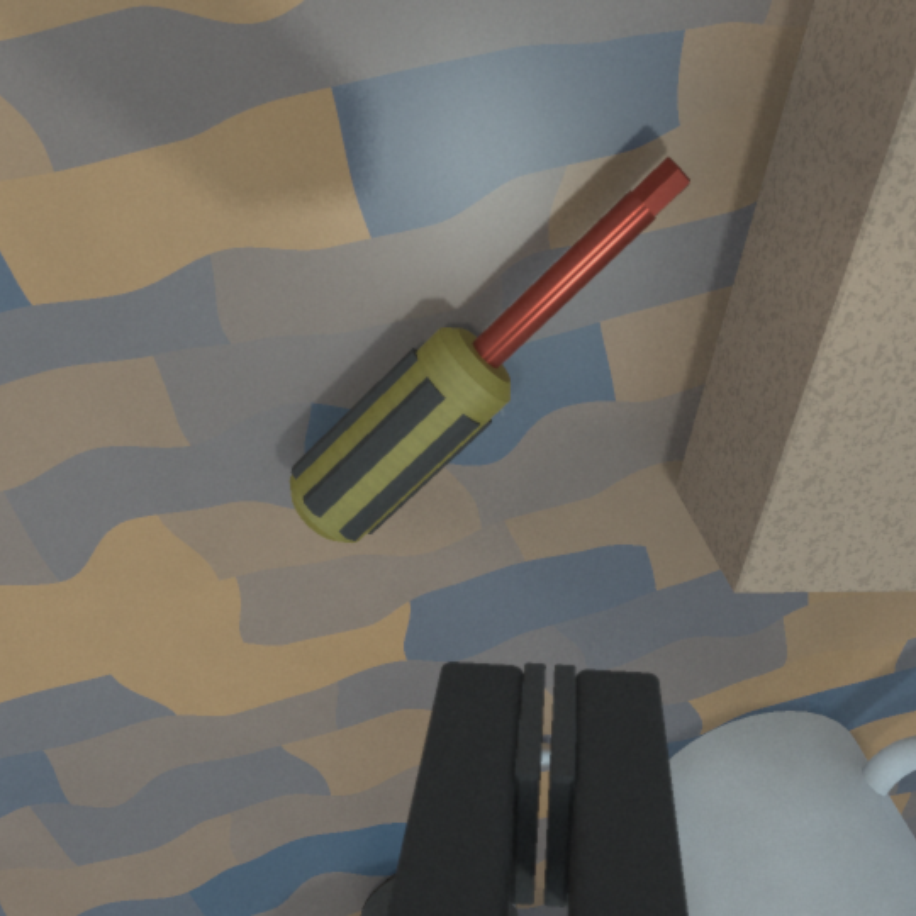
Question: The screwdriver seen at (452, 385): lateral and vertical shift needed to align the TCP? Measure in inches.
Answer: Move the gripper 0.9 inches left and 0.3 inches up.

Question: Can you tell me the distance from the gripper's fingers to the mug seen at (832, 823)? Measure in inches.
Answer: 7.9 inches from the fingertips.

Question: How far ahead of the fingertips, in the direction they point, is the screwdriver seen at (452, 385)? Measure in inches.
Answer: 3.8 inches forward.

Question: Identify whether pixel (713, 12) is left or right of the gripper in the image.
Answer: My answer: right.

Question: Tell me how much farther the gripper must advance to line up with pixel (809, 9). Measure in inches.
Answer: Approx. 4.9 inches.

